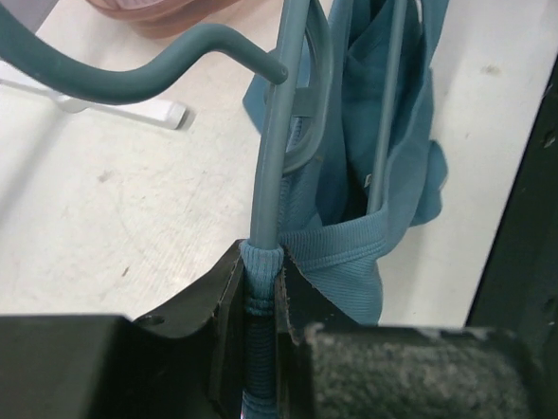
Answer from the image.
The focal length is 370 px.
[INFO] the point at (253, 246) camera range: 0.115 m
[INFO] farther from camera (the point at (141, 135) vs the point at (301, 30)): the point at (141, 135)
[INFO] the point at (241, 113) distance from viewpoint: 0.462 m
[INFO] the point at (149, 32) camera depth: 0.465 m
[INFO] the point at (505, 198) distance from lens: 0.375 m
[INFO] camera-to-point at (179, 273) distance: 0.414 m
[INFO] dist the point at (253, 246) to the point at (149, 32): 0.450 m
